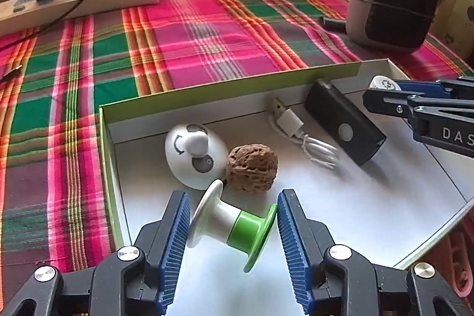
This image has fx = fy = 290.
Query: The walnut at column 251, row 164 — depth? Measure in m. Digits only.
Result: 0.149
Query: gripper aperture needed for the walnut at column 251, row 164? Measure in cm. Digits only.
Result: 2.9
